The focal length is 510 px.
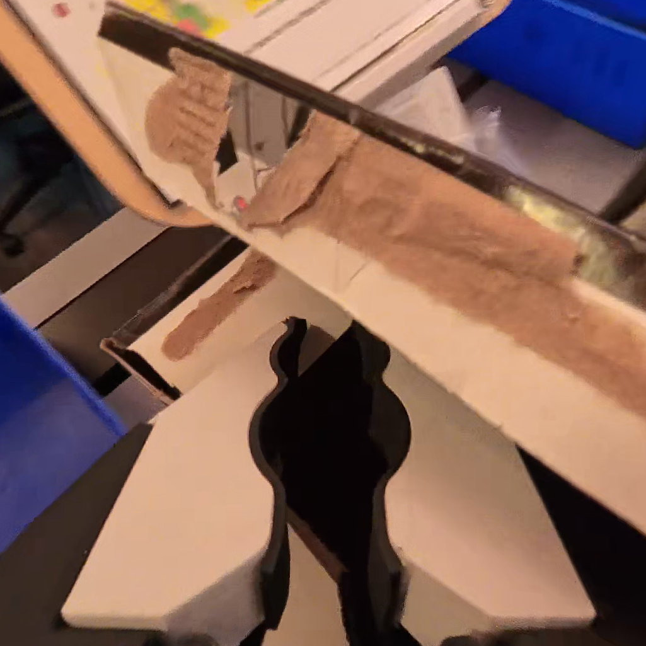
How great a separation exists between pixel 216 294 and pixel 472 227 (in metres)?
0.102

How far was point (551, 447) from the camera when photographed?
0.208ft

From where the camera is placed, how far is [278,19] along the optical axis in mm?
319

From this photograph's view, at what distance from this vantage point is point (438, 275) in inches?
2.89

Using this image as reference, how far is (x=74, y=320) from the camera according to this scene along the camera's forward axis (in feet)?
1.605

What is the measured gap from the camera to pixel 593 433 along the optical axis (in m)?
0.061

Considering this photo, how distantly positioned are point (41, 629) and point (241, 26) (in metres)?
0.325

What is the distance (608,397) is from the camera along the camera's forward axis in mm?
61

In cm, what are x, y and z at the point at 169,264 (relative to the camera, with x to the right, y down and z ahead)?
(-14.9, -5.3, 51.1)

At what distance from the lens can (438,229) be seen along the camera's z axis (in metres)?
0.073

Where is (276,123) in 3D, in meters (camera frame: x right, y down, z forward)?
(-0.007, -0.031, 0.085)

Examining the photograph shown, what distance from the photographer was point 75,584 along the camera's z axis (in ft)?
0.209

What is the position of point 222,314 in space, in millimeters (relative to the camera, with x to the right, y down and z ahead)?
(-29, -1, 151)

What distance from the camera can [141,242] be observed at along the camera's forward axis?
20.93 inches
